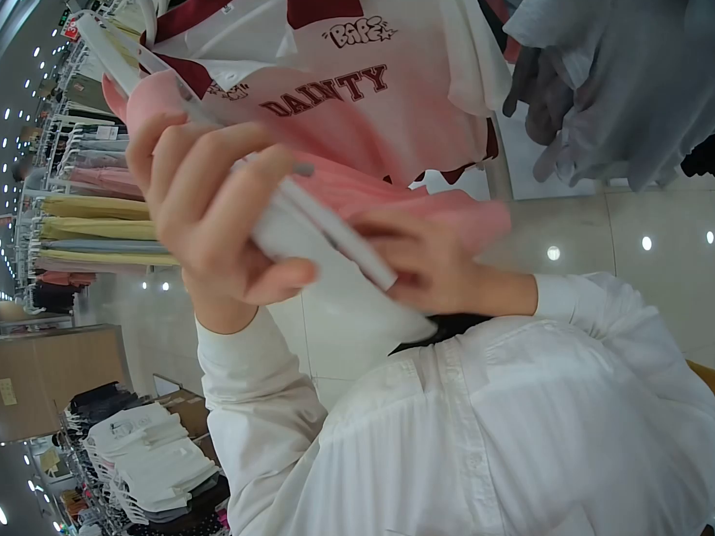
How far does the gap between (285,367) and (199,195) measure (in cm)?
24.4

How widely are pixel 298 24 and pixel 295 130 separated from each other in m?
0.24

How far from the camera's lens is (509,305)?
0.26 meters

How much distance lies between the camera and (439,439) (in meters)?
0.17

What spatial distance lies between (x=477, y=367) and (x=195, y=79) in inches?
14.94

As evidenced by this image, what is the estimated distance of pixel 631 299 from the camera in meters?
0.23

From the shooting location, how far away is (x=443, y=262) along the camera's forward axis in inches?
8.35

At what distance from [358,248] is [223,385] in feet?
0.61

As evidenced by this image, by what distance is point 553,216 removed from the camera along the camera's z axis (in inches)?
48.84

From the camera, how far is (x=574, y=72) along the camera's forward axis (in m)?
0.19

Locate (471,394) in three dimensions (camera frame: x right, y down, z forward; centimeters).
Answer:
(8.9, 10.0, 20.8)

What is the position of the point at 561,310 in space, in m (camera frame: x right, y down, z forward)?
(0.205, 0.042, 0.246)

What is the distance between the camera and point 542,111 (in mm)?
410

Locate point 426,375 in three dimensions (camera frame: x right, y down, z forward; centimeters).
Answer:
(5.7, 8.9, 23.1)

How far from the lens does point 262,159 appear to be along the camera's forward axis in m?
0.10

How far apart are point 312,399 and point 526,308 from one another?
257mm

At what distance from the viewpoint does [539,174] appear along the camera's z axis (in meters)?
0.58

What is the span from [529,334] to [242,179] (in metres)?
0.22
